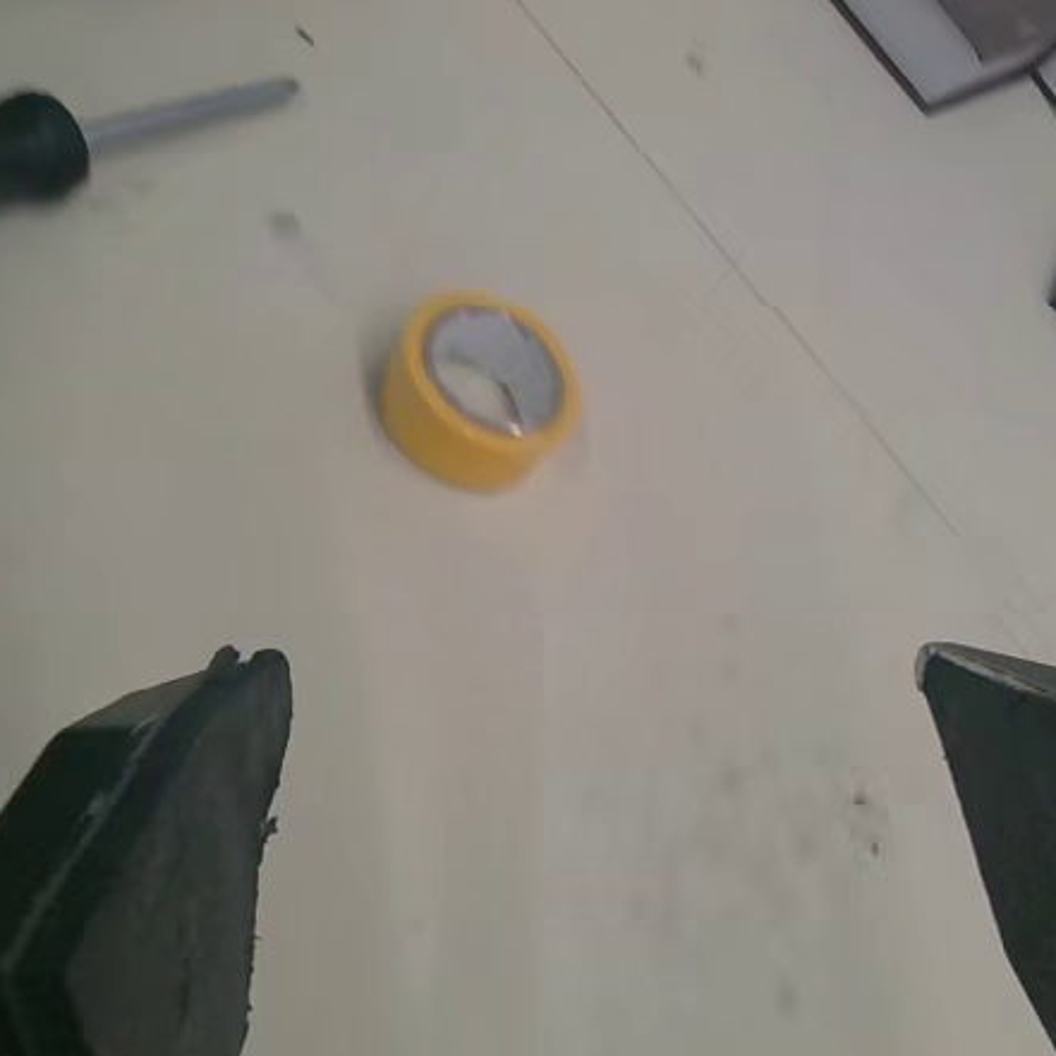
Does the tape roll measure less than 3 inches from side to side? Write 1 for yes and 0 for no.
1

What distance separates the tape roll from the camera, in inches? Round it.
9 inches

